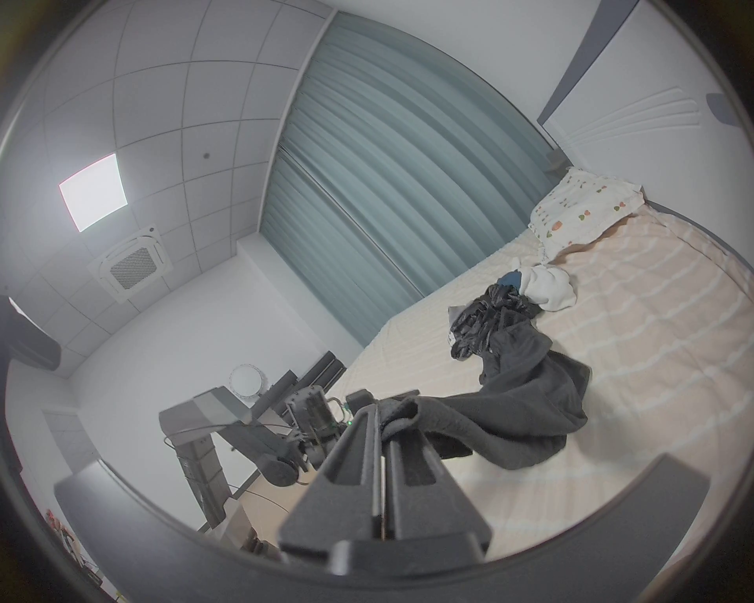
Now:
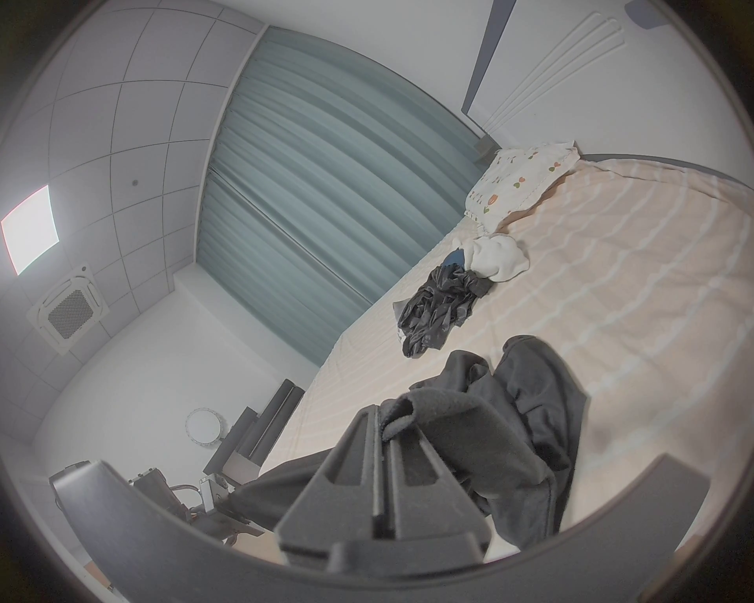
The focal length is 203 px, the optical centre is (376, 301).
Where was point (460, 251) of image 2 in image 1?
[517, 274]
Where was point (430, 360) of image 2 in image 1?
[473, 365]
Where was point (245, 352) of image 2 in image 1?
[295, 320]
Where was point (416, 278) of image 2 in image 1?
[471, 283]
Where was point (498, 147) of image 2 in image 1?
[571, 164]
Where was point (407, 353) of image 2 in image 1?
[453, 355]
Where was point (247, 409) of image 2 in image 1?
[290, 372]
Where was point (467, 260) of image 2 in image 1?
[522, 286]
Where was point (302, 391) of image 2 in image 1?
[342, 365]
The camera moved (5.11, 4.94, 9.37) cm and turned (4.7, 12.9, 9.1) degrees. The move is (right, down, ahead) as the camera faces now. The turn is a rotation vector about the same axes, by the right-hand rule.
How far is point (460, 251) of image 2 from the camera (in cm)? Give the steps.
Same point in image 1: (517, 274)
Lens distortion: too large to triangulate
Depth by eye ≈ 55.4 cm
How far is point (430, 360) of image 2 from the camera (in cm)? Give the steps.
Same point in image 1: (473, 365)
Lens distortion: too large to triangulate
Depth by eye ≈ 50.5 cm
